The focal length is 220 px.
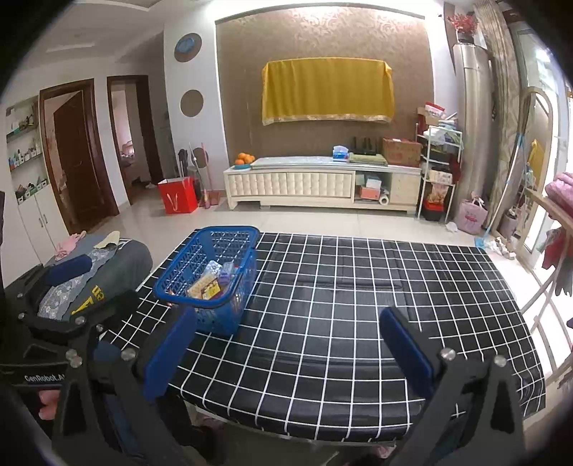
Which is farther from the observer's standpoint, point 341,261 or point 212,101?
point 212,101

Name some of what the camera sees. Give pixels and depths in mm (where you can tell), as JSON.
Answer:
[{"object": "snack packets", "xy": [209, 281]}, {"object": "cloth", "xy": [357, 304], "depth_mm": 483}, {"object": "basket", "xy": [189, 261]}]

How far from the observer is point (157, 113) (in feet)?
7.104

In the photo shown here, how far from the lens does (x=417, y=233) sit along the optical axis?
152.9 cm

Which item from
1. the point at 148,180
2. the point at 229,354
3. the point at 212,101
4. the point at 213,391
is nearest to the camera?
the point at 213,391

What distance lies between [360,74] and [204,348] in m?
2.012

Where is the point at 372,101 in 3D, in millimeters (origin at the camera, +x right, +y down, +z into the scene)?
(712, -1199, 1471)

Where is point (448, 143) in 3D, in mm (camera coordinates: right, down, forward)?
(1316, -819, 1296)

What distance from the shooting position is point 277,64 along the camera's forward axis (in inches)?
52.61

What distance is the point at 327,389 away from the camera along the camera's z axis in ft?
1.047

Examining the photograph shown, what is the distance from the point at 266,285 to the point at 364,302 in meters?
0.245

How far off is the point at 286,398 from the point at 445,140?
6.484 ft

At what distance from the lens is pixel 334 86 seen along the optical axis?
1426 mm

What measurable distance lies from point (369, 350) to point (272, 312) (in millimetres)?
223

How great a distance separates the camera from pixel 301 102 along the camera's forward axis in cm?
153.3

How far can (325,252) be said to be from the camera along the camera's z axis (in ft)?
2.157

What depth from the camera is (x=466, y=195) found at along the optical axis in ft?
4.889

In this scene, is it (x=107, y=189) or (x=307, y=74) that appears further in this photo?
(x=107, y=189)
